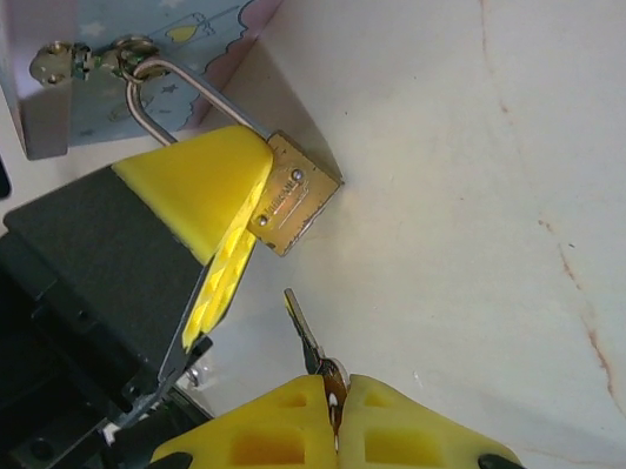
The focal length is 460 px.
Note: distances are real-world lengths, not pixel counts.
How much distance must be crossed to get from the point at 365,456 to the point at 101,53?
0.130 meters

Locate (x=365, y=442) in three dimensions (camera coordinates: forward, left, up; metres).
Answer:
(0.068, -0.008, -0.031)

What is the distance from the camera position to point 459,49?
3.78 inches

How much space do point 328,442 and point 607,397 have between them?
0.061 m

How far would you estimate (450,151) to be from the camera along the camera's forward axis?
10.5 cm

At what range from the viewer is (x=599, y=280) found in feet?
0.275

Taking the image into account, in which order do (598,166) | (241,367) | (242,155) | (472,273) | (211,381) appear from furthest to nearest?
1. (211,381)
2. (241,367)
3. (242,155)
4. (472,273)
5. (598,166)

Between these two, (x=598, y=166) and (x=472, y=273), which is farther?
(x=472, y=273)

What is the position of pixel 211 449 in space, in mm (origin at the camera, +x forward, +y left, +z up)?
(65, 14, -30)

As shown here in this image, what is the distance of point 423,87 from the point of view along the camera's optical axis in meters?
0.107

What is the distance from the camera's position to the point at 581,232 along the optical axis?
84 mm

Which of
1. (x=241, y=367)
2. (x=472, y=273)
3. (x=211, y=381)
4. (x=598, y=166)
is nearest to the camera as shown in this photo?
(x=598, y=166)

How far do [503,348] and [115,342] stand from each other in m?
0.100

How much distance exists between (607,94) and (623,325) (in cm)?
4.2

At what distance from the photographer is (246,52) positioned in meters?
0.168

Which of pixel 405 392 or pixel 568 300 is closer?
pixel 568 300

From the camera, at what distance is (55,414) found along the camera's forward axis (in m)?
0.125

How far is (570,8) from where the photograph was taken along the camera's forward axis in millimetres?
76

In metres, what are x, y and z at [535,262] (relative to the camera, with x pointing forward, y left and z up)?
(0.094, -0.047, -0.006)

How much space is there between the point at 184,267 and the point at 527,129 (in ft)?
0.284

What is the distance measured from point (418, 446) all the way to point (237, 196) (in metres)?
0.080

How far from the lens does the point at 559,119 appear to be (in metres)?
0.082
